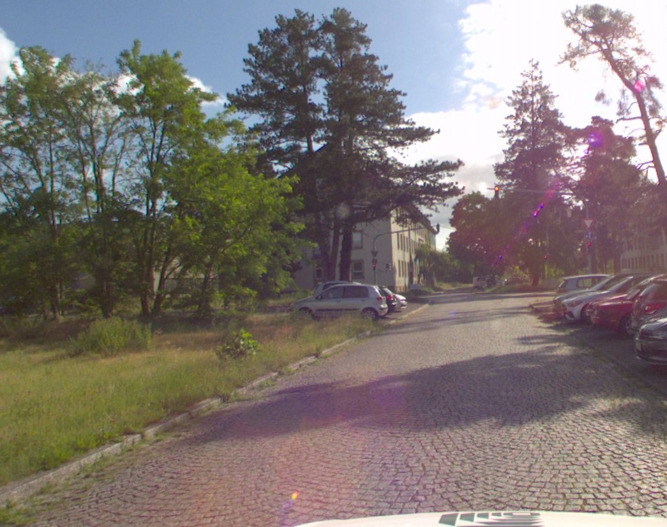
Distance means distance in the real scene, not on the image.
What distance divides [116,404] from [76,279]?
18.2 m

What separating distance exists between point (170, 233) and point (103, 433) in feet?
63.2

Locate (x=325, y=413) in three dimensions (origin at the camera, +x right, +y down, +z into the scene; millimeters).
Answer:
(-20, 1739, 7472)

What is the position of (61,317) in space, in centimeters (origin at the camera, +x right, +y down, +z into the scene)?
(-970, 203, 2642)

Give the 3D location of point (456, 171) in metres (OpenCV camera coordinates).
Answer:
(9.31, -6.77, 45.20)

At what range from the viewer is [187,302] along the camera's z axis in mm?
23556

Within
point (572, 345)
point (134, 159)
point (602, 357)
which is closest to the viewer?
point (602, 357)

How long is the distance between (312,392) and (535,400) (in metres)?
3.30

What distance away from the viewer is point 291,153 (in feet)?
147

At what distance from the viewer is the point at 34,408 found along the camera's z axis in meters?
8.06

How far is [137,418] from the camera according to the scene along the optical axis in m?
7.67

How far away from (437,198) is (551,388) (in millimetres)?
38086

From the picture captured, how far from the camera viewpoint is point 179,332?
66.8 feet

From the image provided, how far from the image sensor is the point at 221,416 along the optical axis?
810cm

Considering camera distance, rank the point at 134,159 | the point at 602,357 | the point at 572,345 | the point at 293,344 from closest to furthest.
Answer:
the point at 602,357, the point at 572,345, the point at 293,344, the point at 134,159

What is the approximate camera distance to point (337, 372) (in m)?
11.0

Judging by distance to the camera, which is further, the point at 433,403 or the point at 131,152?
the point at 131,152

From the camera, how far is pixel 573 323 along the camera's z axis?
18.5 metres

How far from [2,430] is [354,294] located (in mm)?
18136

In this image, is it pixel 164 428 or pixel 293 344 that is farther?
pixel 293 344

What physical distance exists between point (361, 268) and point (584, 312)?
60.8 metres

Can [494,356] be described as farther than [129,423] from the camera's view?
Yes

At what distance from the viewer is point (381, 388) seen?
885 centimetres
